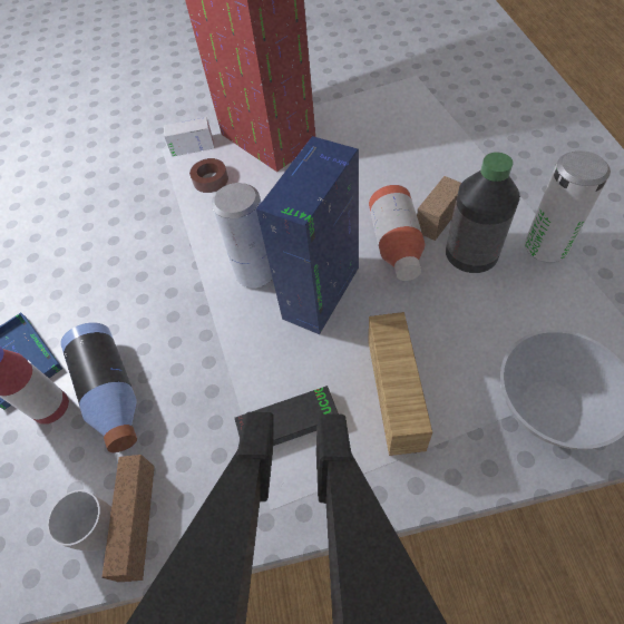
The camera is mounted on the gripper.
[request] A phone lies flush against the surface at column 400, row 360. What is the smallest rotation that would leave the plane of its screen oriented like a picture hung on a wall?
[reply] 90°.
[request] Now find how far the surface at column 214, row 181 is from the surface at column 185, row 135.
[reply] 10 centimetres.
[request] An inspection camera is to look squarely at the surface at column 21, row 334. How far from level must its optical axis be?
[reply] 90°.
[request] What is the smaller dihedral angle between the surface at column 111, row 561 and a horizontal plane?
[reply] 0°.
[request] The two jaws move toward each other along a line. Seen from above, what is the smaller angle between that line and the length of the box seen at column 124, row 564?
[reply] 85°.
